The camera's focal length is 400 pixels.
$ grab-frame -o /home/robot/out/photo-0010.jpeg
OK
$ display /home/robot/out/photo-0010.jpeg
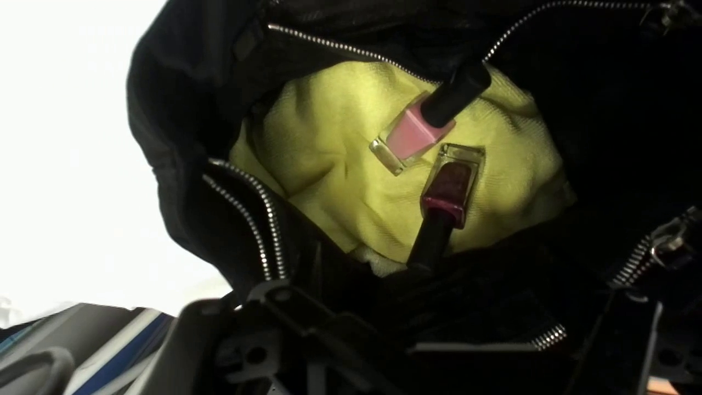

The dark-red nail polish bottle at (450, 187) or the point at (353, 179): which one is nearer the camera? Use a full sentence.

In the depth comparison of the dark-red nail polish bottle at (450, 187) and the point at (353, 179), the closer one is the dark-red nail polish bottle at (450, 187).

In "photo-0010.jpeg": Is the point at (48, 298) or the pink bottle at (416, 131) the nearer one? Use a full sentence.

Of the point at (48, 298) and the pink bottle at (416, 131), the shallower in depth is the pink bottle at (416, 131).

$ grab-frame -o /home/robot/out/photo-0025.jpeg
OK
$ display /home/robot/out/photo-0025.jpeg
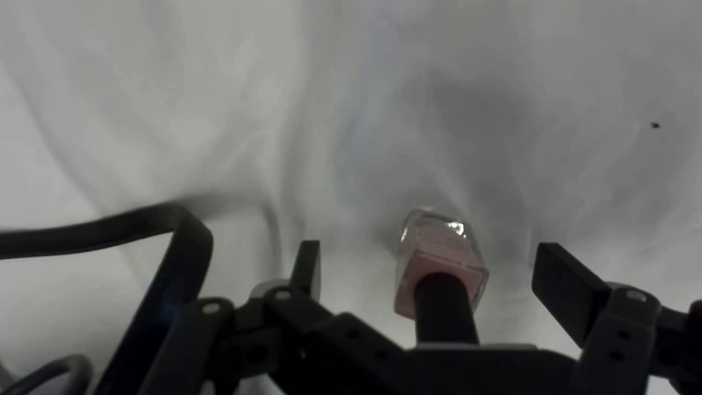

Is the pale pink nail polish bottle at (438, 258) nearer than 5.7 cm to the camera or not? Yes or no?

no

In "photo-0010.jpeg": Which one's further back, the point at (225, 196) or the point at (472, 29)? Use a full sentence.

As for the point at (225, 196) and the point at (472, 29), the farther away is the point at (472, 29).

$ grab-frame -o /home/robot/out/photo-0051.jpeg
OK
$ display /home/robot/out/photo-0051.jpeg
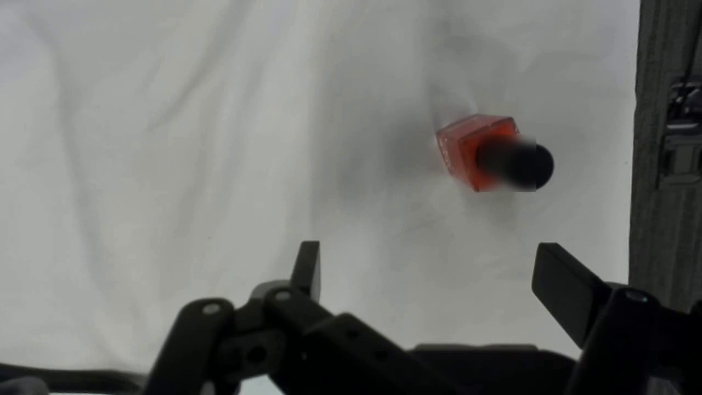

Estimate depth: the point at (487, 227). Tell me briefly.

The depth at the point at (487, 227) is 23.1 cm.

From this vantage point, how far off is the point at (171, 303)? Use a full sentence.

From the lens, the point at (171, 303) is about 23.9 cm away.

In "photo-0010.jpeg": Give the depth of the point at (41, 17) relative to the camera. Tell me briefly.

The point at (41, 17) is at a depth of 32.3 cm.

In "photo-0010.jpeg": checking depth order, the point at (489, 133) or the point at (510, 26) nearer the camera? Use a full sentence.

When the point at (489, 133) and the point at (510, 26) are compared by distance to the camera, the closer is the point at (510, 26).

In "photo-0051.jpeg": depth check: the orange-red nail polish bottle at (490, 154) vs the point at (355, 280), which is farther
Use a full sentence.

Of the pair the orange-red nail polish bottle at (490, 154) and the point at (355, 280), the one farther out is the point at (355, 280).

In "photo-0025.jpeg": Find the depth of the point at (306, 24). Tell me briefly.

The point at (306, 24) is at a depth of 15.5 cm.

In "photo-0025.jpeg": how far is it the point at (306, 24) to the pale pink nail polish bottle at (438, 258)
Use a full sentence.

The segment joining the point at (306, 24) and the pale pink nail polish bottle at (438, 258) has a length of 10.1 cm.

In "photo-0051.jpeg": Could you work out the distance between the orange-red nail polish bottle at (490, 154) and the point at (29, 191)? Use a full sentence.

The orange-red nail polish bottle at (490, 154) and the point at (29, 191) sit about 24.0 cm from each other.

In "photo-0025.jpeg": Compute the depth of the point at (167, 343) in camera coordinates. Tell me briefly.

The depth at the point at (167, 343) is 9.4 cm.

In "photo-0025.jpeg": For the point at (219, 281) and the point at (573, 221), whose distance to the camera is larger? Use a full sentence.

Of the two, the point at (219, 281) and the point at (573, 221), the farther is the point at (219, 281).

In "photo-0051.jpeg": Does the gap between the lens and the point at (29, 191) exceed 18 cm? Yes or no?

yes

